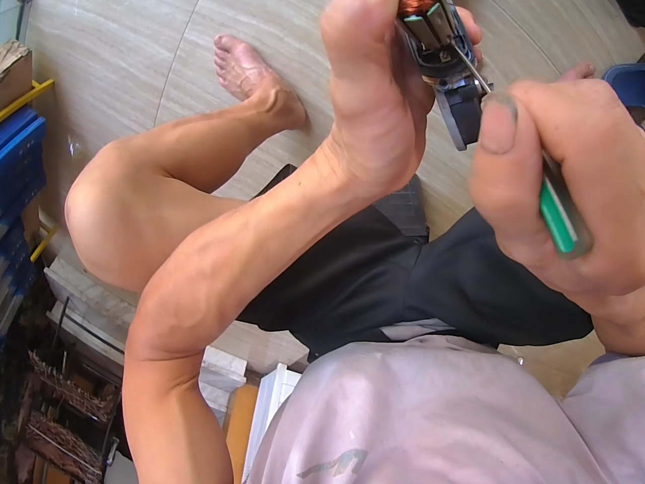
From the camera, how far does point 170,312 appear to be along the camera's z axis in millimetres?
209

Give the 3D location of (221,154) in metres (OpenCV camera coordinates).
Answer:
(-0.122, -0.102, 0.344)

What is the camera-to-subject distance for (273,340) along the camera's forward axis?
5.182 feet

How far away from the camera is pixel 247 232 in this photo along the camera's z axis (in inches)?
7.36

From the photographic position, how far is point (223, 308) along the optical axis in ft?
0.707

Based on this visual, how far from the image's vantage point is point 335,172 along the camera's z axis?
0.160 meters

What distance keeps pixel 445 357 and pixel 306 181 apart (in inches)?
9.28

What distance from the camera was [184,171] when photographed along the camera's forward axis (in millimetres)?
297

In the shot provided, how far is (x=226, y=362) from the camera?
133.4 centimetres

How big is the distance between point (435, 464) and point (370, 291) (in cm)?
23.5

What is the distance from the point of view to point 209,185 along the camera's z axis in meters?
0.346

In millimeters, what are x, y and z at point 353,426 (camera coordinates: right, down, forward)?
(18, 130, 189)

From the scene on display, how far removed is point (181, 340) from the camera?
21.9 cm

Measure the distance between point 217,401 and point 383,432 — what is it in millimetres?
1514

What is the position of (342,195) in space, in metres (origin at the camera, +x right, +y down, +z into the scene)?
(0.011, -0.025, 0.166)
